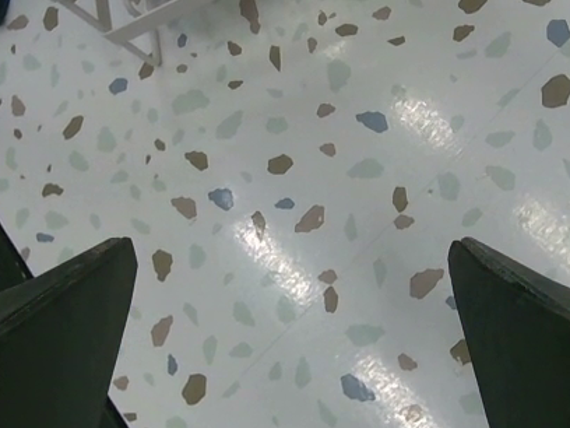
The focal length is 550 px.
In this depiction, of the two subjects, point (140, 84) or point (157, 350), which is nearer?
point (157, 350)

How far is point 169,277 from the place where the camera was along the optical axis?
34.5 cm

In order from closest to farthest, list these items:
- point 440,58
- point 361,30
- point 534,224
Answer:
point 534,224 < point 440,58 < point 361,30

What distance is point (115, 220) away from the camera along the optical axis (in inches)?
14.44

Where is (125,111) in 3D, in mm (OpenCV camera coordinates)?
(-111, -71, 378)

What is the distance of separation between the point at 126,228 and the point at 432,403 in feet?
0.703

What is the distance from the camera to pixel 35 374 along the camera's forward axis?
0.315 ft

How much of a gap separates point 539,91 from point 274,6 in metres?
0.170

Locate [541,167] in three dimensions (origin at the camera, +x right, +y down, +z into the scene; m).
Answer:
(0.130, -0.024, 0.274)

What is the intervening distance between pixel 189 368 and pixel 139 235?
0.296 feet

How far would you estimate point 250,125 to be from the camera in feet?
1.115

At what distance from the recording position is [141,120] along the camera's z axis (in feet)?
1.220

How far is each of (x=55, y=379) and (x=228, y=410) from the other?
0.228 metres

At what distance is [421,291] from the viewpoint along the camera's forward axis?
0.287m

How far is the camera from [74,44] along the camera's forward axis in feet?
1.334

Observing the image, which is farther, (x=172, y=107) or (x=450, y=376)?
(x=172, y=107)

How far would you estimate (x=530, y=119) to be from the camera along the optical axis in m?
0.280

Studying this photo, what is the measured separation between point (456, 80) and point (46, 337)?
25.8 centimetres

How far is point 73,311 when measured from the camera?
0.111 m

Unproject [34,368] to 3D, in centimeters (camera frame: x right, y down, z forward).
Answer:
(-4.3, 2.6, 9.5)

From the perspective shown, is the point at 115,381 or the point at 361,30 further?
the point at 115,381

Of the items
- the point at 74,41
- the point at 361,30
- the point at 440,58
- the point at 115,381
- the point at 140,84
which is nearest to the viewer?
the point at 440,58

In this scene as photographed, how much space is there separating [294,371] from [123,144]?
0.619 ft
